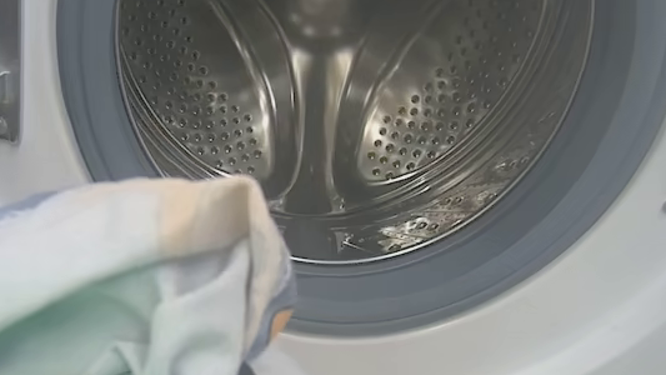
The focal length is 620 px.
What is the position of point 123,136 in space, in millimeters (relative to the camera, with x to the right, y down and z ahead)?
(-120, -29, 348)

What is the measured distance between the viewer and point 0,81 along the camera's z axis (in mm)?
309

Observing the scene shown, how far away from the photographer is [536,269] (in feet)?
1.32

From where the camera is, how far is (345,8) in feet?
2.09

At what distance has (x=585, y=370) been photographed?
419 millimetres

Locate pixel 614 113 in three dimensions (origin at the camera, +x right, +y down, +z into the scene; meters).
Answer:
(0.146, -0.037, 0.365)

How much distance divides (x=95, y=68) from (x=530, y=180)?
0.875ft

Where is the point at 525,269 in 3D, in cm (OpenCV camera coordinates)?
(11.5, 5.2, 40.1)

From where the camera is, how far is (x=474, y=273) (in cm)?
40.1

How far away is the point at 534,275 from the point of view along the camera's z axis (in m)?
0.41

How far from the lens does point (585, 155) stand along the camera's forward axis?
1.241ft

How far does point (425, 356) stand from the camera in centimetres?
42.7

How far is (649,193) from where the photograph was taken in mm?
386
